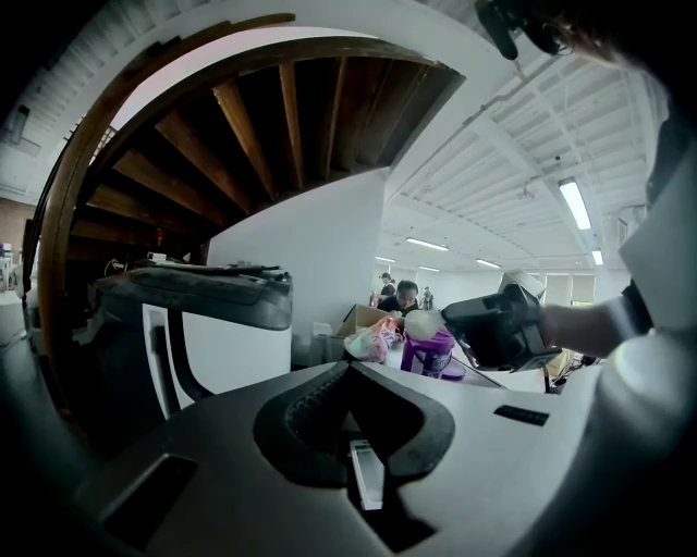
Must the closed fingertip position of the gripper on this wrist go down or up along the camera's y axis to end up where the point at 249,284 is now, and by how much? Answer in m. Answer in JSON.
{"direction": "up", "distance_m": 0.042}

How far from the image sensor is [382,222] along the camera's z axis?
344.4 cm

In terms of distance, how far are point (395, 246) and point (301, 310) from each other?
3.554 meters

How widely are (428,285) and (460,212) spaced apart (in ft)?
9.740

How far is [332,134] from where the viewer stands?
0.915 metres

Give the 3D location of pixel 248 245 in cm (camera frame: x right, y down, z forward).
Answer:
(-95.6, -34.9, 146.1)

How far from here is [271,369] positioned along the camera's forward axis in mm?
397

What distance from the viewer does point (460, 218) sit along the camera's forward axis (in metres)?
2.573

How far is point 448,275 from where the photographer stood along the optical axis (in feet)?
16.386

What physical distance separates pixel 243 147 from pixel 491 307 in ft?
3.980

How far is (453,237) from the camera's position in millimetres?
3436

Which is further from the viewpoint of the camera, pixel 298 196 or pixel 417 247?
pixel 417 247

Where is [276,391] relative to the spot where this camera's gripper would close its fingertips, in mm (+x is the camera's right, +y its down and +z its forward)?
(-40, -4, -47)

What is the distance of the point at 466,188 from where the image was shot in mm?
1778

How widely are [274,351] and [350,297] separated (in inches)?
52.82

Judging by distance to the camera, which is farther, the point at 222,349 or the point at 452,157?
the point at 452,157

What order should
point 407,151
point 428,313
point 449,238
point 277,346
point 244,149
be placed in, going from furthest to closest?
point 449,238, point 407,151, point 244,149, point 277,346, point 428,313

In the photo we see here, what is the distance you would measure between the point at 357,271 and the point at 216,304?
58.03 inches

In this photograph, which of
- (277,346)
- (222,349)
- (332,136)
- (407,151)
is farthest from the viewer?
(407,151)

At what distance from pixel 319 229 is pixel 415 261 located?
4200 millimetres

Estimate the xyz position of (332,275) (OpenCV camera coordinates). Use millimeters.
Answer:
(-140, -51, 1665)

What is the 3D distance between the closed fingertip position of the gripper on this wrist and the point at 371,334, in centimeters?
49.2

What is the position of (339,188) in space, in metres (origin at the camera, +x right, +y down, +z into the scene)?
(-0.076, -0.965, 1.590)

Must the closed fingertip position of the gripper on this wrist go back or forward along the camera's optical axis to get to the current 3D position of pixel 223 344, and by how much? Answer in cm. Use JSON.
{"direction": "forward", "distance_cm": 20.4}

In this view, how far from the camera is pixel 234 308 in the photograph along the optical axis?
0.342m

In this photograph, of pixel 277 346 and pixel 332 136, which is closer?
pixel 277 346

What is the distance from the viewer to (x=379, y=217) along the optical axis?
5.681 feet
